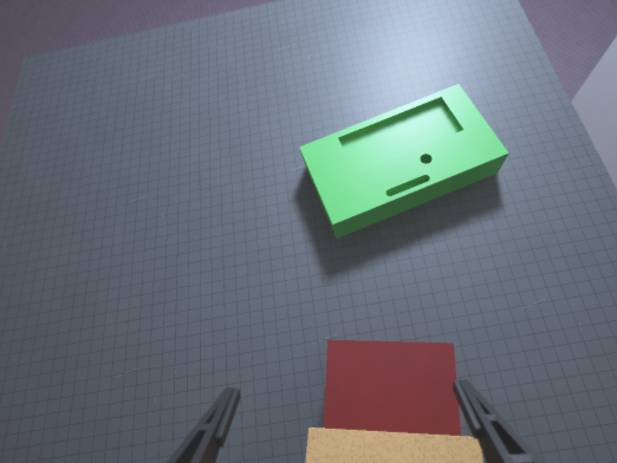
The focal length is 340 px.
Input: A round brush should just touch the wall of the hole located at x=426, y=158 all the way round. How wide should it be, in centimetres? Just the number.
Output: 1.3
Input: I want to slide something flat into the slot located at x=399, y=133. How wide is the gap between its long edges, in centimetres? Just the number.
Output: 5.4
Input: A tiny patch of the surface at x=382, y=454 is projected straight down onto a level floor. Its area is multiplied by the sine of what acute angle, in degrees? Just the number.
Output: 77
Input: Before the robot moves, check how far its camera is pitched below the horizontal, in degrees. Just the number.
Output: 64
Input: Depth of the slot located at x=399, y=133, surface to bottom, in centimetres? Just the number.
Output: 0.8
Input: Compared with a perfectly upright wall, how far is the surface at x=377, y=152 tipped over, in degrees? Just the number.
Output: 90
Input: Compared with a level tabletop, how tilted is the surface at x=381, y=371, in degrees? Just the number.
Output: 0
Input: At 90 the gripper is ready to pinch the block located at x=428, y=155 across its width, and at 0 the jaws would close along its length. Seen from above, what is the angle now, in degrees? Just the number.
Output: 20
